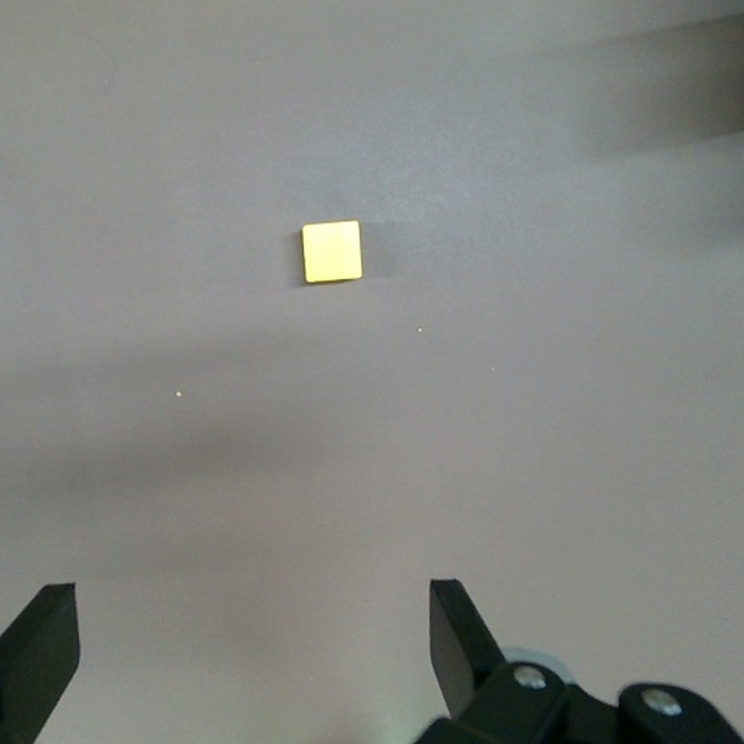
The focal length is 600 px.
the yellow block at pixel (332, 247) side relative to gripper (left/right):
right
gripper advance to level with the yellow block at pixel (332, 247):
379 mm
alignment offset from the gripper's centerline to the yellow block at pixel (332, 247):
right: 48 mm and up: 128 mm
